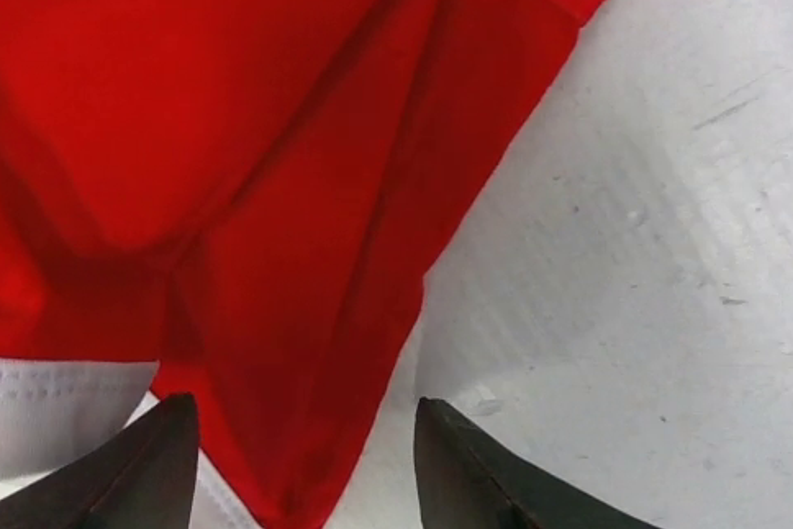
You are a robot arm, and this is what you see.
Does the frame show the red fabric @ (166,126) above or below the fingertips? above
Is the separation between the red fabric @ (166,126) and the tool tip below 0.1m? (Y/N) Y
